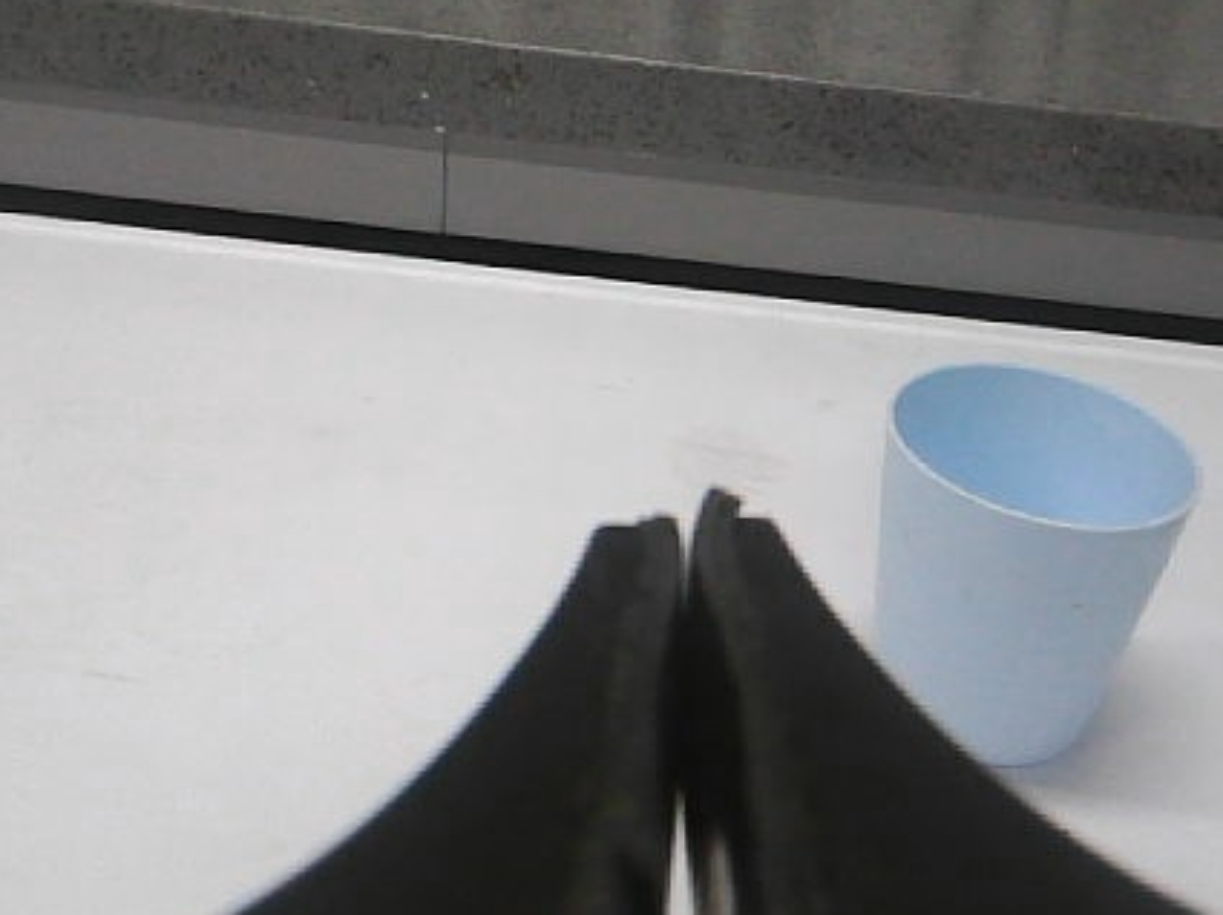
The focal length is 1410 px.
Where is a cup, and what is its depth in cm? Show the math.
Pixel: (1046, 611)
Endpoints: (880, 498), (1138, 619)
Apparent size = sqrt((1138 - 880)^2 + (619 - 498)^2) = 285 px
Actual size ≈ 6.7 cm
Depth = focal length * actual size / apparent size = 1410 * 6.7 / 285 = 33.1 cm
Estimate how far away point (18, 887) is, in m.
0.30
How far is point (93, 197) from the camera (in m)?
0.59
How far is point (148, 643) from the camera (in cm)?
36.7
